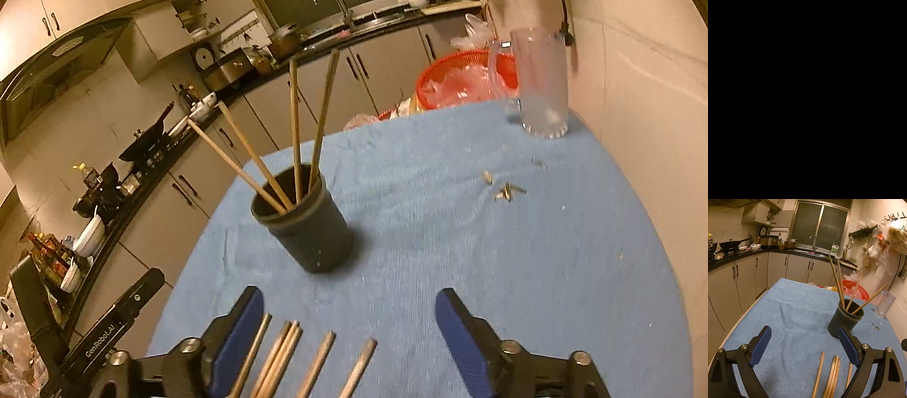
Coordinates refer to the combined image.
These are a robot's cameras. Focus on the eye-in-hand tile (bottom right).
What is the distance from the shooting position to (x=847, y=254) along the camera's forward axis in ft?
5.316

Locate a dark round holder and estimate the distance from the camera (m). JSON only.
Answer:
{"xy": [845, 319], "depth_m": 0.226}

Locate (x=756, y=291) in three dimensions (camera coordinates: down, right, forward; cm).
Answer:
(-11.1, -80.0, 134.4)

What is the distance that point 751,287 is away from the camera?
1162 mm

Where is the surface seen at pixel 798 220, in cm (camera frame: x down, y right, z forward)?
(-165.8, -17.6, 147.6)

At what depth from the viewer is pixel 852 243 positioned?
57.71 inches

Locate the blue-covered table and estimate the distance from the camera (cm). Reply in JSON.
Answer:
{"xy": [790, 306], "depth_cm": 34.1}

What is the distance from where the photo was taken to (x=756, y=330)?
21.9cm

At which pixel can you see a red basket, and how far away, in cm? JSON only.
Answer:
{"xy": [863, 293], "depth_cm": 83.2}

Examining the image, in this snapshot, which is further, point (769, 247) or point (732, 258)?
point (769, 247)

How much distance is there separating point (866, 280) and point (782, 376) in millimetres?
1200

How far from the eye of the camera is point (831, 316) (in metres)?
0.344

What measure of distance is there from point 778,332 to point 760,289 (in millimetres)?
1428

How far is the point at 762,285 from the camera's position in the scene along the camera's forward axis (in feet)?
4.842

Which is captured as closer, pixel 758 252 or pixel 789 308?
pixel 789 308

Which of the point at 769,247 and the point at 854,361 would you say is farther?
the point at 769,247

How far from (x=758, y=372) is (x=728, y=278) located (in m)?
0.916

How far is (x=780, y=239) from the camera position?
1.511 metres

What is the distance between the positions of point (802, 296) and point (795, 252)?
1130 mm

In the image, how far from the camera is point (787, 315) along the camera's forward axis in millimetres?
301
